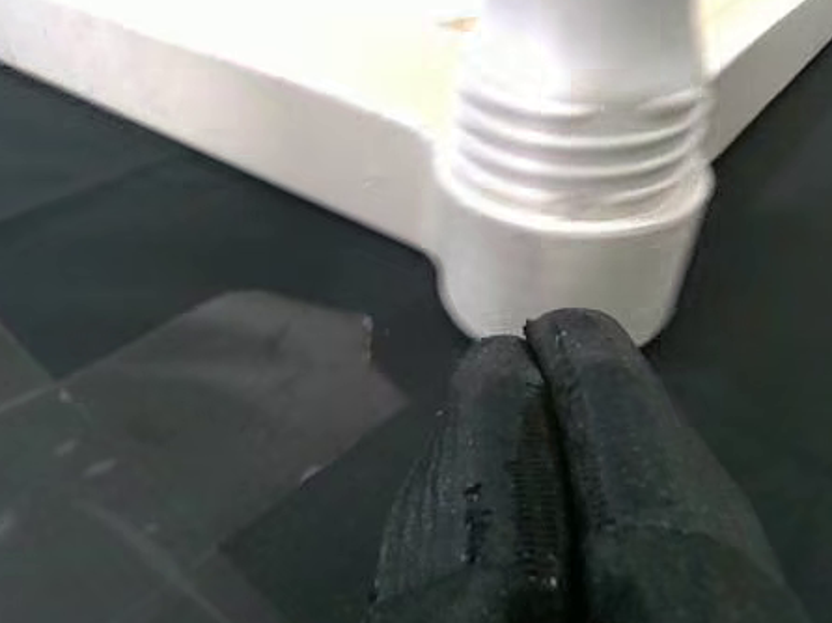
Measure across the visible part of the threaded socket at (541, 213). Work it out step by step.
Real size ≈ 5.0 cm
Opposite edges: (437, 212), (700, 216)
Size in pixels = √((700 - 437)² + (216 - 212)²) = 263 px
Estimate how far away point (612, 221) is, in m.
0.13
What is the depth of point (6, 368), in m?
0.14
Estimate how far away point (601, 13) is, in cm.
11.5
